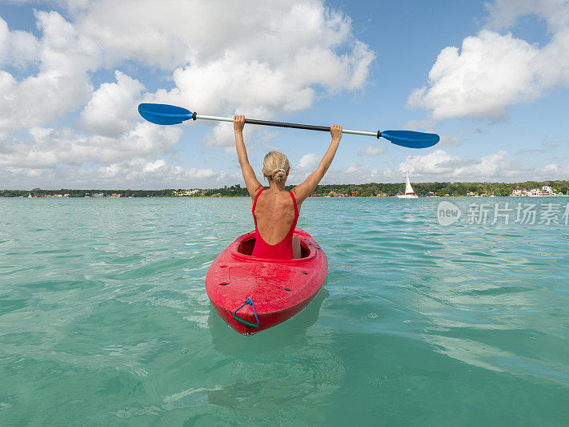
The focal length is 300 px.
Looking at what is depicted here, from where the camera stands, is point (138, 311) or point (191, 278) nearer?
point (138, 311)

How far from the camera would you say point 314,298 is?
13.6 feet

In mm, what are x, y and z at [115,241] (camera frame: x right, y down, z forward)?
(-5497, 922, 10091)

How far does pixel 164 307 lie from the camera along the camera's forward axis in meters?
4.23

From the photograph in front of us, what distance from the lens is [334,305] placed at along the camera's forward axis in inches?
168

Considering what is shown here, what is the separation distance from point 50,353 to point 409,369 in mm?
3424

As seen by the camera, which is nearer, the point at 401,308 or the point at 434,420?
the point at 434,420

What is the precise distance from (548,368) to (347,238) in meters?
7.87

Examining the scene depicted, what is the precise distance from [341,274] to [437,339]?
9.16 feet

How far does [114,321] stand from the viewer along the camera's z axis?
12.5ft

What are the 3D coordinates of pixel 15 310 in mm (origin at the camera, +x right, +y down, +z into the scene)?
(-3592, 1299, 4183)

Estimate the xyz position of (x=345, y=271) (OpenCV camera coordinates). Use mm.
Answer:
(1237, 1187, 6097)

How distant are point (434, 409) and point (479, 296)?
2.94 metres

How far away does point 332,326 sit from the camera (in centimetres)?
357

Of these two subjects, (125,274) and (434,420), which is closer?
(434,420)

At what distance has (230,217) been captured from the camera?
71.9 feet

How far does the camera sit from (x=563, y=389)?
2337mm

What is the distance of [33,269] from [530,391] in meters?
8.18

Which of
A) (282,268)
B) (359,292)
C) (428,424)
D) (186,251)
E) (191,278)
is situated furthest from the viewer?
(186,251)

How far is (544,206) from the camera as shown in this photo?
1582 inches

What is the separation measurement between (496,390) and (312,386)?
147 centimetres

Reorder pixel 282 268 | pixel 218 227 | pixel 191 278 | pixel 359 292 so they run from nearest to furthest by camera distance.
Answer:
1. pixel 282 268
2. pixel 359 292
3. pixel 191 278
4. pixel 218 227

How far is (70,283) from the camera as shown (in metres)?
5.39
